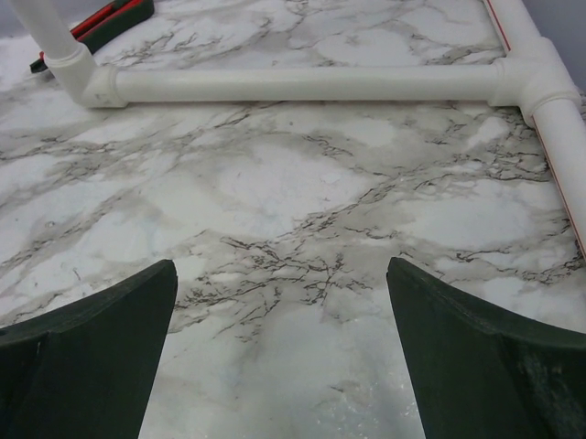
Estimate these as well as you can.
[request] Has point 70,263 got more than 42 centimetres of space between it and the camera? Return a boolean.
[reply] false
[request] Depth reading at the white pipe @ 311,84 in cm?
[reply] around 28 centimetres
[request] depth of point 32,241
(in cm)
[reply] around 25 centimetres
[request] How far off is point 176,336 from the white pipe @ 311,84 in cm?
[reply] around 20 centimetres
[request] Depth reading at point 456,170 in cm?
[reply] around 25 centimetres
